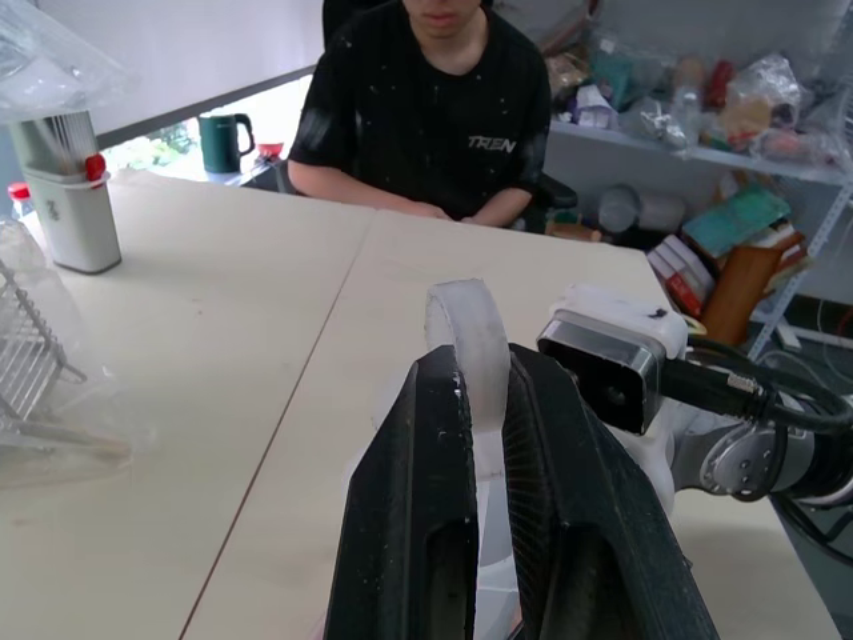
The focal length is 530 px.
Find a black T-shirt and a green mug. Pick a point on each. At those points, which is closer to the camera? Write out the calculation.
Black T-shirt: pixel (424, 134), depth ≈ 90.9 cm
Green mug: pixel (220, 147), depth ≈ 146.9 cm
Comparison: 90.9 < 146.9
Closer: black T-shirt
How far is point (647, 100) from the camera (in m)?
1.481
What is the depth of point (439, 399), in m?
0.078
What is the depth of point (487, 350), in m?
0.091
